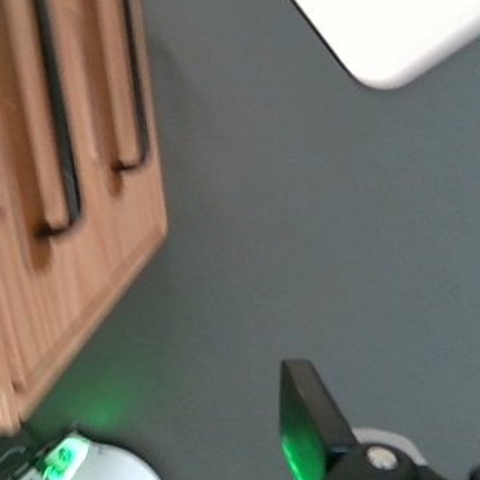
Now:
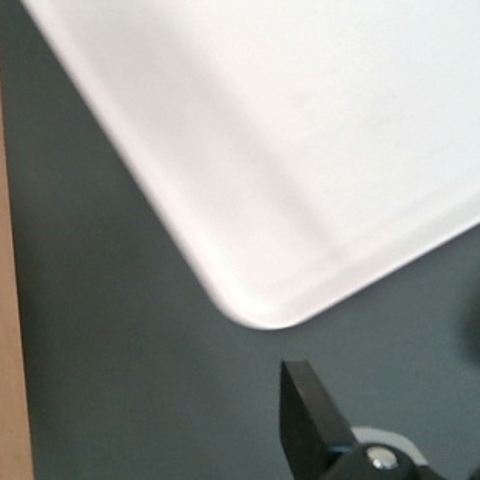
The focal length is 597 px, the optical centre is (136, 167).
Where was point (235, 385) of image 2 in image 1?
[362, 133]
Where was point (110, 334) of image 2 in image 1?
[269, 111]
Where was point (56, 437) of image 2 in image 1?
[230, 190]
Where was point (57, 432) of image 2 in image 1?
[231, 187]
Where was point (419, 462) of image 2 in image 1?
on the gripper
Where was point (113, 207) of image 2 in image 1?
[270, 19]
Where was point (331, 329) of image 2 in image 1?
[430, 85]
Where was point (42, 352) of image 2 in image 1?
[218, 131]
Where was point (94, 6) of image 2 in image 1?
out of view
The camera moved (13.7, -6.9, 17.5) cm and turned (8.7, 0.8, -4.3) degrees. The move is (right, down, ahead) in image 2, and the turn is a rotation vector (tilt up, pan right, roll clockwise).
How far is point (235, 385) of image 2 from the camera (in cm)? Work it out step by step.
In image 1: (362, 133)
Lens distortion: small
Without the rotation = (362, 133) rotated by (-8.7, -0.8, 4.3) degrees = (352, 240)
Parallax in y = 240 − 385 = -145 px
Pixels from centre = 240 − 167 = 73 px
Depth = (focal length × move down − pixels from centre × move ahead) ÷ parallax = (597 × (-6.9) − 73 × 17.5) ÷ (-145) = (-4119.3 − 1277.5) ÷ (-145) = -5396.8 ÷ (-145) = 37.2 cm
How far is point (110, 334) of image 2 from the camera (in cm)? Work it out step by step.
In image 1: (269, 111)
Lens distortion: small
Without the rotation = (269, 111) rotated by (-8.7, -0.8, 4.3) degrees = (260, 212)
Parallax in x = 260 − 110 = 150 px
Pixels from centre = 260 − 136 = 124 px
Depth = (focal length × move right − pixels from centre × move ahead) ÷ parallax = (597 × 13.7 − 124 × 17.5) ÷ 150 = (8178.9 − 2170) ÷ 150 = 6008.9 ÷ 150 = 40.1 cm
